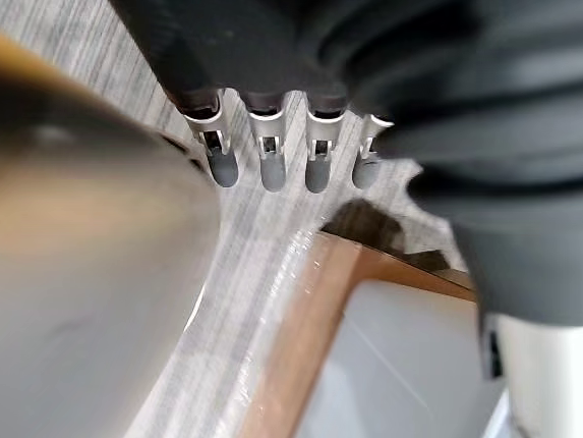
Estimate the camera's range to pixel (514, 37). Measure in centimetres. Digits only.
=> 4.5
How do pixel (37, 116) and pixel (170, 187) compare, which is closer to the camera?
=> pixel (37, 116)
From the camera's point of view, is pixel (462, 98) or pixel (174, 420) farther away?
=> pixel (174, 420)
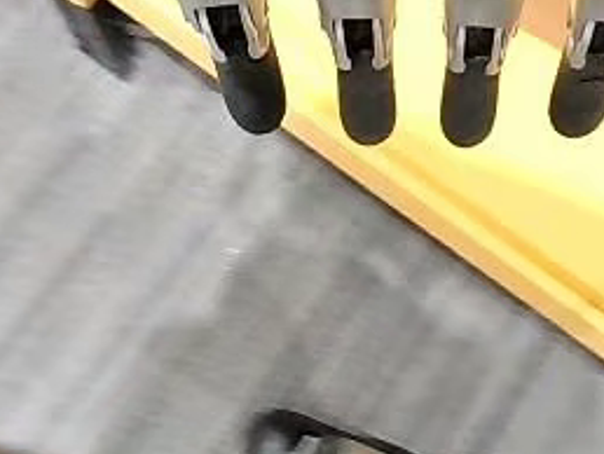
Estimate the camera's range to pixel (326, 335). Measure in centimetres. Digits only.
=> 60.6
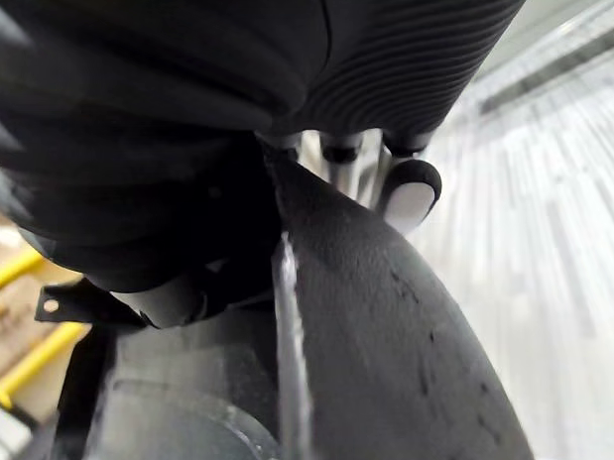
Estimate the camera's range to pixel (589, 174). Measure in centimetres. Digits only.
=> 89.1
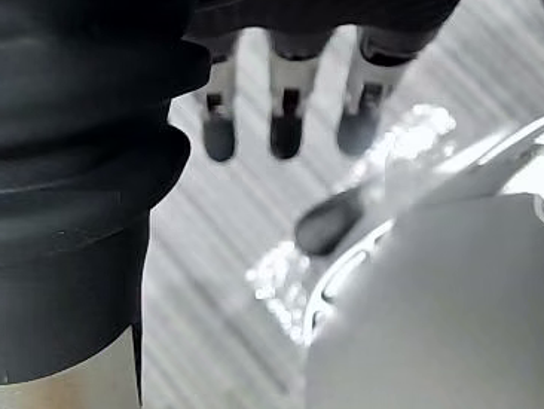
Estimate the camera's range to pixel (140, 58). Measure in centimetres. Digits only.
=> 5.4
